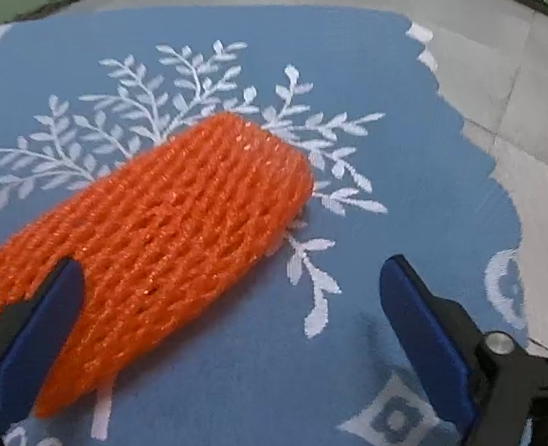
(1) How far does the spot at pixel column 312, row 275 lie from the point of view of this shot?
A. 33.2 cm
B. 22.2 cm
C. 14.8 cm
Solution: C
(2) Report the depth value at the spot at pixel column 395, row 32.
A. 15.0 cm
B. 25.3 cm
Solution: B
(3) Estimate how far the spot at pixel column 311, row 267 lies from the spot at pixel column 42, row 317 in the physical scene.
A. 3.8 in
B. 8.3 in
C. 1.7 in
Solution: A
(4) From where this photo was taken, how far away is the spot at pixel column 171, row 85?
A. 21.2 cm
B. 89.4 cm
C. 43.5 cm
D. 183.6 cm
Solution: A
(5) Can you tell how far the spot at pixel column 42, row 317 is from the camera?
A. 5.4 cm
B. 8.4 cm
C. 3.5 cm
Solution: B
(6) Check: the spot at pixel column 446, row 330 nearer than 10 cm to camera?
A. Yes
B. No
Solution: A
